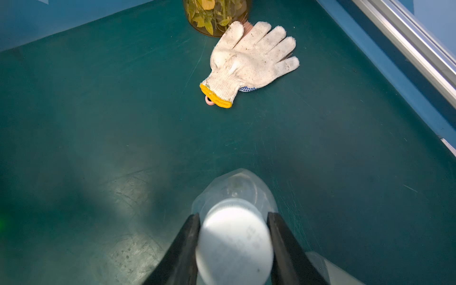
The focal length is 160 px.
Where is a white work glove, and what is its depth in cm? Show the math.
Location: (248, 64)
Edge pixels: (226, 30), (260, 87)
Apparent size = √((260 − 226)² + (87 − 30)²) = 66 px
Physical size ≈ 12.9 cm
Distance from the camera = focal length × physical size ÷ apparent size = 160 × 12.9 ÷ 66 = 31.3 cm
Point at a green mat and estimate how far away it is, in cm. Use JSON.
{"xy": [99, 124], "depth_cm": 26.9}
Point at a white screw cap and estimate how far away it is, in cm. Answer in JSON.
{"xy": [234, 244], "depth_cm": 7.8}
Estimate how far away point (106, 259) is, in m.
0.22
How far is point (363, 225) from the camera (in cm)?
25.8
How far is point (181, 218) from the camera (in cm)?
23.9
